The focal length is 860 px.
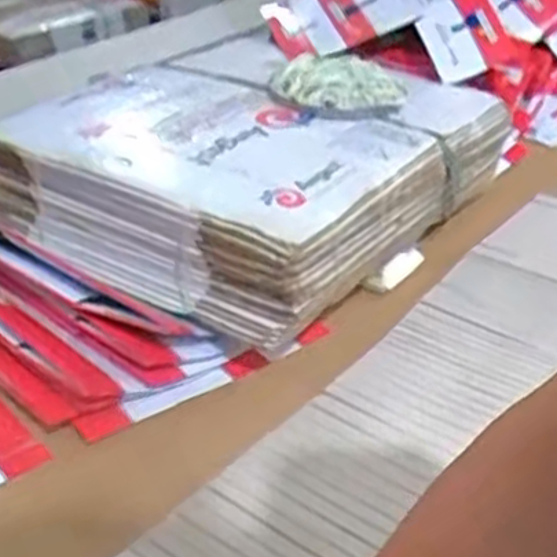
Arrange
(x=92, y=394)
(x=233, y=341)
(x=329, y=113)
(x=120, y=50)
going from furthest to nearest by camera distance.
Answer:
(x=120, y=50)
(x=329, y=113)
(x=233, y=341)
(x=92, y=394)

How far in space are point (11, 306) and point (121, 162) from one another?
185 millimetres

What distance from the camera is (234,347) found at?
2.899 feet

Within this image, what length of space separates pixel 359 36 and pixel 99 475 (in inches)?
29.07

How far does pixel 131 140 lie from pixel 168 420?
11.94 inches

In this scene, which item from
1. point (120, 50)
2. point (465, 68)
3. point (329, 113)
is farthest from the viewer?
point (120, 50)

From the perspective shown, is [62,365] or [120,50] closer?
[62,365]

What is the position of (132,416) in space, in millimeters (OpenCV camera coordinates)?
(-135, 127, 800)

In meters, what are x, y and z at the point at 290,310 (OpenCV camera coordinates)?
(0.012, 0.030, 0.816)

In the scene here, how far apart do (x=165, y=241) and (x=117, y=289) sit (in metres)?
0.083

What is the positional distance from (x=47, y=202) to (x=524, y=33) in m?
0.723

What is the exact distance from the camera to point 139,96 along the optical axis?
107.1 centimetres

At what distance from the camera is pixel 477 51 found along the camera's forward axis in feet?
3.808

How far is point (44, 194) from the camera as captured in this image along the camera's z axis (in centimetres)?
98.0

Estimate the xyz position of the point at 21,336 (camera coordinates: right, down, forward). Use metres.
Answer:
(-0.252, 0.057, 0.848)

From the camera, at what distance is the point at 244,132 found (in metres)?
0.961

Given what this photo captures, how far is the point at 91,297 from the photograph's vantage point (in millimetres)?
876

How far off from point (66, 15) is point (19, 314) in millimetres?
2000

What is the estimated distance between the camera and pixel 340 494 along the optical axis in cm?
73.5

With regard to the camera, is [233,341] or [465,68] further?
[465,68]

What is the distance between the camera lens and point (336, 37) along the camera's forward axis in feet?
4.204

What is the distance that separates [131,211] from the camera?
0.888 meters
